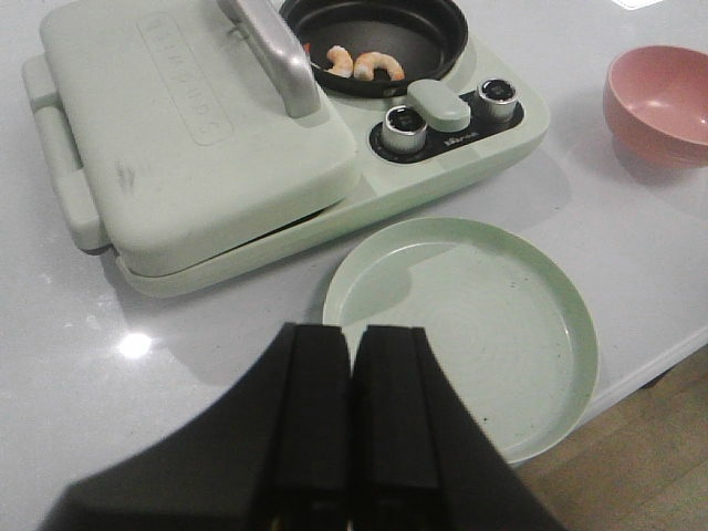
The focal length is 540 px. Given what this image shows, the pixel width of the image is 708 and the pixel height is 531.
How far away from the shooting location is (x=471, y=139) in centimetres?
42.4

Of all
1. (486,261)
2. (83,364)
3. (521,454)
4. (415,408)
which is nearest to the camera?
(415,408)

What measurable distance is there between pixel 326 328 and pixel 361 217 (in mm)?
282

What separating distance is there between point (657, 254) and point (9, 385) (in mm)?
483

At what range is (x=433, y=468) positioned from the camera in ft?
0.24

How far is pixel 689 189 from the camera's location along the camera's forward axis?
48.5cm

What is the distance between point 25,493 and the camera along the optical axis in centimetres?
31.8

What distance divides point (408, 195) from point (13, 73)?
42.1 cm

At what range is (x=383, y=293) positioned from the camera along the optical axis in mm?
400

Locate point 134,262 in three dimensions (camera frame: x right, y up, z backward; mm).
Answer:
(-132, -13, -326)

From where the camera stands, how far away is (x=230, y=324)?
387 mm

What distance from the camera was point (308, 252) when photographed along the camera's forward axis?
1.396ft

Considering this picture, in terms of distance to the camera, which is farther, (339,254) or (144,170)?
(339,254)

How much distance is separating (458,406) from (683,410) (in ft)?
4.38

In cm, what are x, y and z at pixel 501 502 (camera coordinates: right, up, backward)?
(1.8, -3.2, -6.8)

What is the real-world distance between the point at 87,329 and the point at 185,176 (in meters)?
0.14

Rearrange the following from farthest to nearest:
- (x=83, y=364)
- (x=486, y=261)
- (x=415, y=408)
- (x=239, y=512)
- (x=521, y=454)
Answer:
(x=486, y=261) → (x=83, y=364) → (x=521, y=454) → (x=415, y=408) → (x=239, y=512)

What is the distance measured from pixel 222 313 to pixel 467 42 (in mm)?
327

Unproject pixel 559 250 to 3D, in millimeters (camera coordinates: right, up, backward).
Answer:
(165, -8, -440)

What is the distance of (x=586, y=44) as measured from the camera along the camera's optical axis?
610 mm

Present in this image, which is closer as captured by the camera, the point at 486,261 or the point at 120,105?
the point at 120,105

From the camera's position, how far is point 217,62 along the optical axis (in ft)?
1.27

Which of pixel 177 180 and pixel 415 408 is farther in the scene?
pixel 177 180
